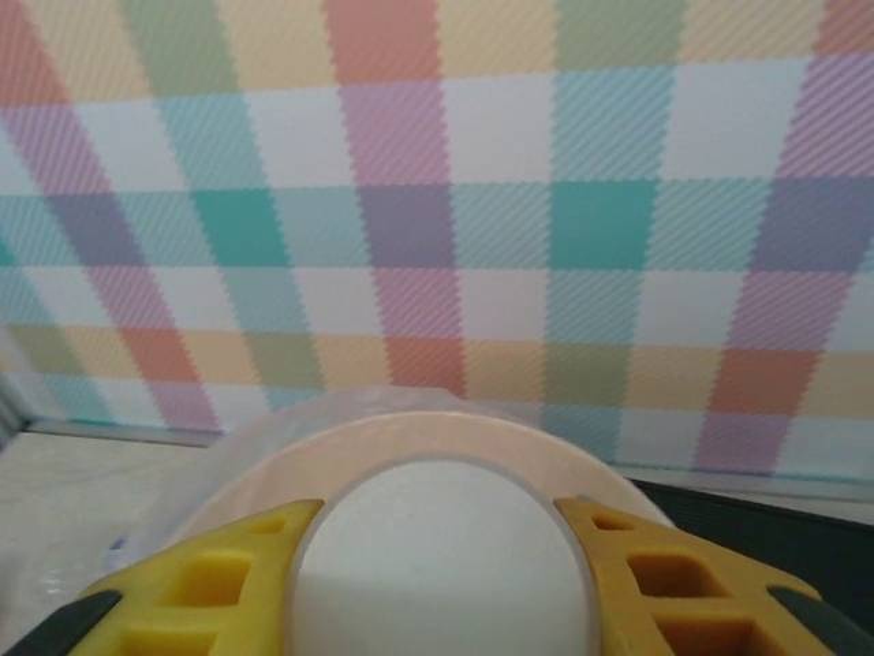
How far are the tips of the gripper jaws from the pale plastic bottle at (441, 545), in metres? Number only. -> 0.029
